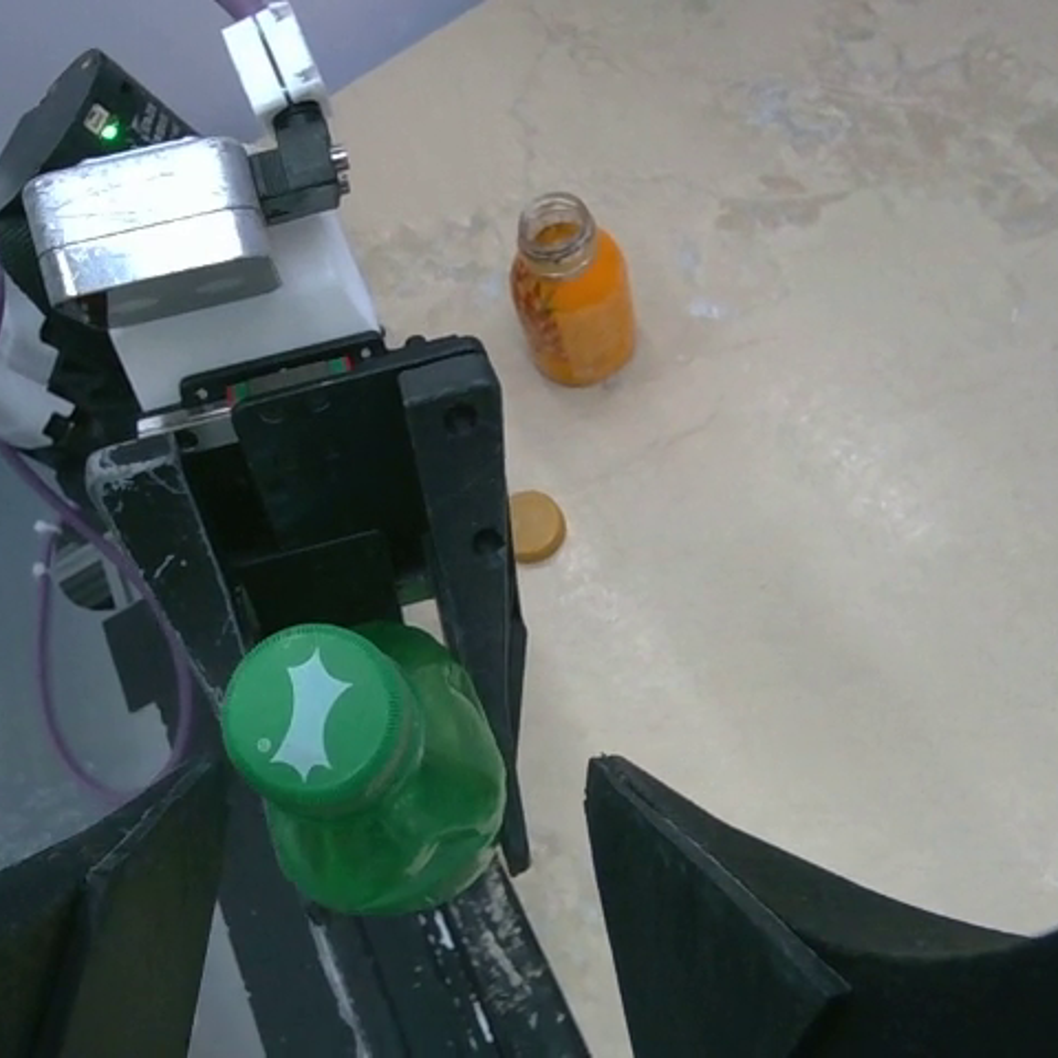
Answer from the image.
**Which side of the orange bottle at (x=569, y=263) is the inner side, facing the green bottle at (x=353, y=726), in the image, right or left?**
Left.

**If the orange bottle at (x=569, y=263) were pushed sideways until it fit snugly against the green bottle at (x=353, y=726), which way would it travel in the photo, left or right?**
Left.

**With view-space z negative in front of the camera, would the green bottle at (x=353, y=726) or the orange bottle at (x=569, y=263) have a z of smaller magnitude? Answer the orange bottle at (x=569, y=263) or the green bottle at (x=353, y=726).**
The green bottle.

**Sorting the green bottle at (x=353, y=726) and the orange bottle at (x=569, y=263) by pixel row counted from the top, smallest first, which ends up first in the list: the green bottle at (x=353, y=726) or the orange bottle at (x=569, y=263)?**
The orange bottle.

